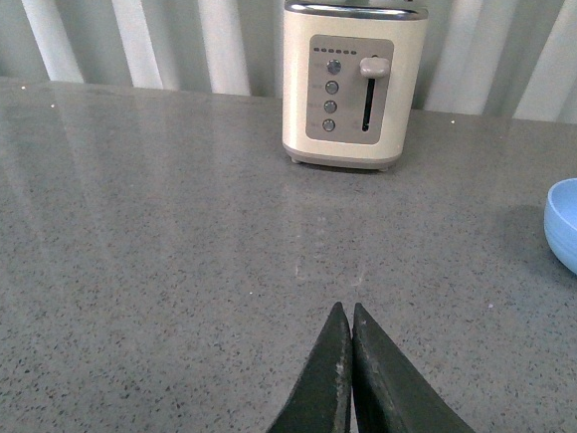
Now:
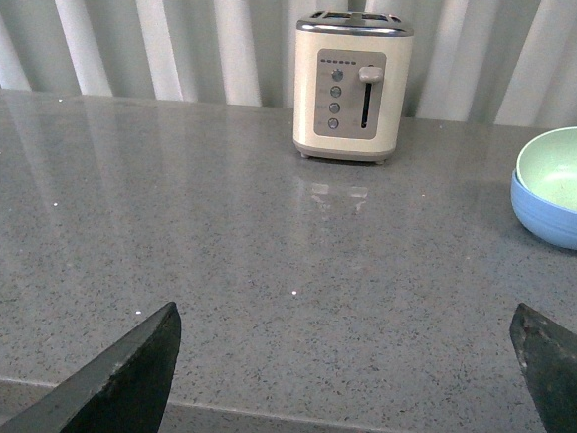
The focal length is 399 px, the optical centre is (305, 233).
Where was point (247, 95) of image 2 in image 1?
[234, 82]
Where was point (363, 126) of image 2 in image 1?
[364, 129]
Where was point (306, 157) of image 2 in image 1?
[298, 163]
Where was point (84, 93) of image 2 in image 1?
[52, 79]
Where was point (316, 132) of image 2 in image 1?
[309, 135]
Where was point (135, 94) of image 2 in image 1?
[110, 80]
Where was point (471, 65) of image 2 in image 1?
[489, 50]
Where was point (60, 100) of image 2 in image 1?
[23, 87]
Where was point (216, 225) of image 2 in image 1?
[182, 258]
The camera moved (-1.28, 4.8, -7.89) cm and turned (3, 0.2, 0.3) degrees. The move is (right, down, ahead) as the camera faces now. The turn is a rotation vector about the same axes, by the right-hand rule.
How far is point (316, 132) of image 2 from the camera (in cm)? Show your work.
Same point in image 1: (309, 135)
Lens distortion: small
With the camera's turn undone = (309, 135) rotated by (-3, -0.2, -0.3) degrees = (307, 157)
Disparity in y = 157 - 132 = 25 px
Pixels from centre = 157 - 233 = -76 px
Depth = (focal length × move down - pixels from centre × move ahead) / disparity = (399 × 4.8 - (-76) × (-7.89)) / 25 = (1915.2 - 599.64) / 25 = 1315.56 / 25 = 52.6 cm
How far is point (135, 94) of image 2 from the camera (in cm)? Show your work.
Same point in image 1: (110, 80)
Lens distortion: small
With the camera's turn undone = (110, 80) rotated by (-3, -0.2, -0.3) degrees = (111, 104)
Disparity in x = 111 - 135 = -24 px
Pixels from centre = 111 - 305 = -194 px
Depth = (focal length × move right - pixels from centre × move ahead) / disparity = (399 × (-1.28) - (-194) × (-7.89)) / (-24) = (-510.72 - 1530.66) / (-24) = -2041.38 / (-24) = 85.1 cm
